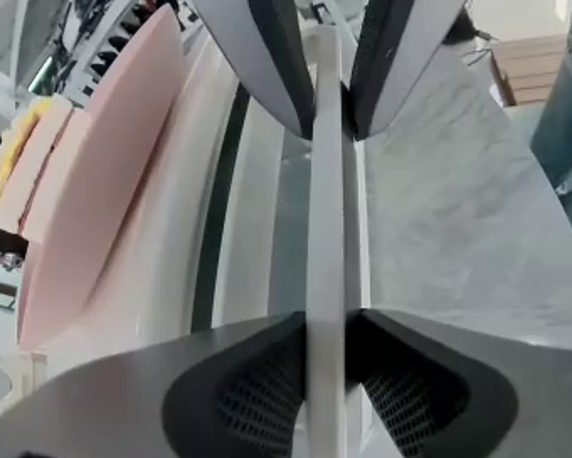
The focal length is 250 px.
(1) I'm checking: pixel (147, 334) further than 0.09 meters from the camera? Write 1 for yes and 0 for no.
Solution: 1
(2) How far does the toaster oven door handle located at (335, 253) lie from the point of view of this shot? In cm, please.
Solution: 10.7 centimeters.
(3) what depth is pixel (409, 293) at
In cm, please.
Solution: 27.7 centimeters.
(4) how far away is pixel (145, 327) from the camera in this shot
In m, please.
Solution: 0.124 meters.
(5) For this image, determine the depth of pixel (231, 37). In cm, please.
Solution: 7.3 centimeters.
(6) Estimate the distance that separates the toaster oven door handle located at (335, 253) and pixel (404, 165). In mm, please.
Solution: 278 millimeters.
